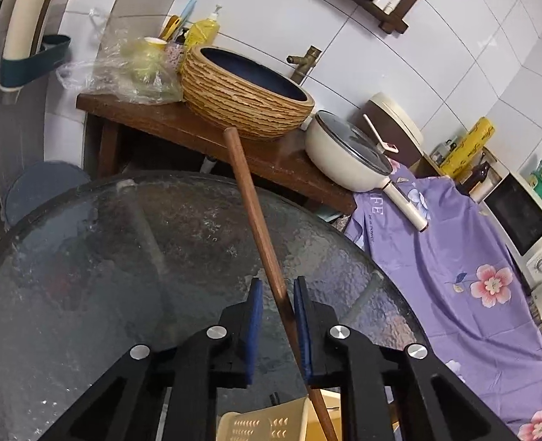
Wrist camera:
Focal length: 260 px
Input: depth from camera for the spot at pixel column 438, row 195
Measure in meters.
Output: 0.884 meters
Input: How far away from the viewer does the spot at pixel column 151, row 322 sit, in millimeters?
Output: 236 millimeters
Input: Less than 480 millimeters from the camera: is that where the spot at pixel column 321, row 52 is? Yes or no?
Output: no
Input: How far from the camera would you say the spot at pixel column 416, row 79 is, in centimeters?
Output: 82.2 centimeters
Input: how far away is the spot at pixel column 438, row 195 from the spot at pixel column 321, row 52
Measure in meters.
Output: 0.734 meters
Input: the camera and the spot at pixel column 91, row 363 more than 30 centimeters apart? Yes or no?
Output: no
